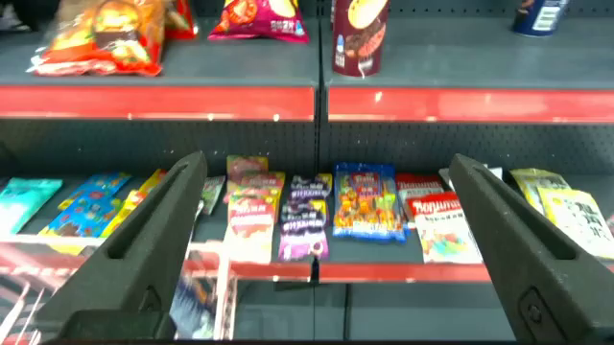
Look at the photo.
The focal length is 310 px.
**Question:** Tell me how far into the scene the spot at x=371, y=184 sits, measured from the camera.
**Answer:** approx. 30.8 inches

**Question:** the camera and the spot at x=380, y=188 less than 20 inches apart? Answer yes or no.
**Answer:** no

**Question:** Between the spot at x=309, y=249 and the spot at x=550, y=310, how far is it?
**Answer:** approx. 24.0 inches

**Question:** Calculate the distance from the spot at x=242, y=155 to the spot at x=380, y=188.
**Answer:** approx. 14.5 inches

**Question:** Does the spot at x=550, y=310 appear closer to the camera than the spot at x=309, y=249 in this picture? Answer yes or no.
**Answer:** yes

